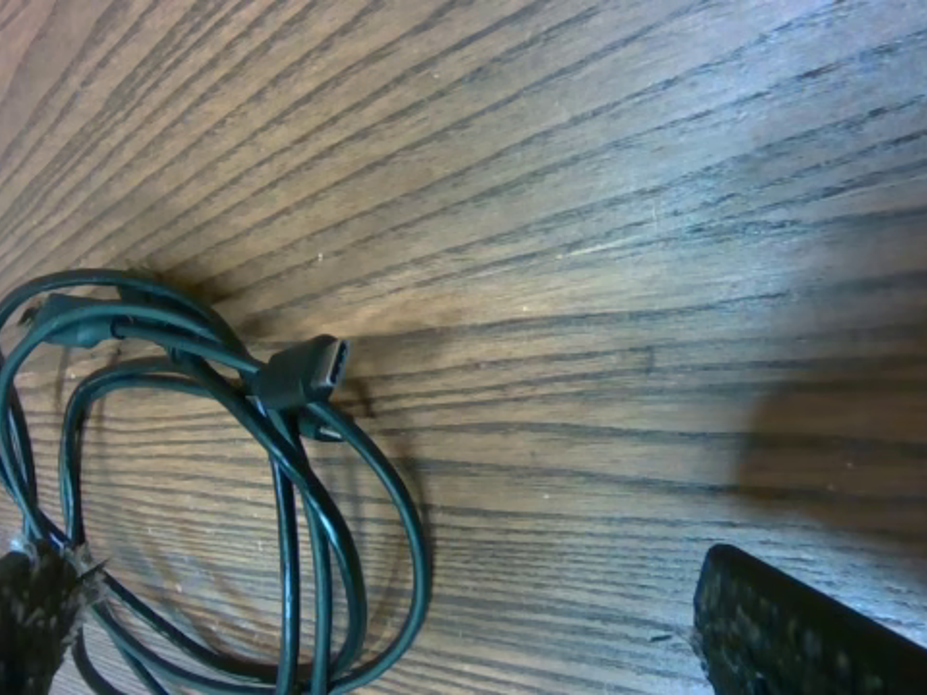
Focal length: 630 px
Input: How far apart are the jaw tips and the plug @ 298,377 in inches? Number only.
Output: 2.0
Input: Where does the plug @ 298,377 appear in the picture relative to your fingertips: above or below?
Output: above
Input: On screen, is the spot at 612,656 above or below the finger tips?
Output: below
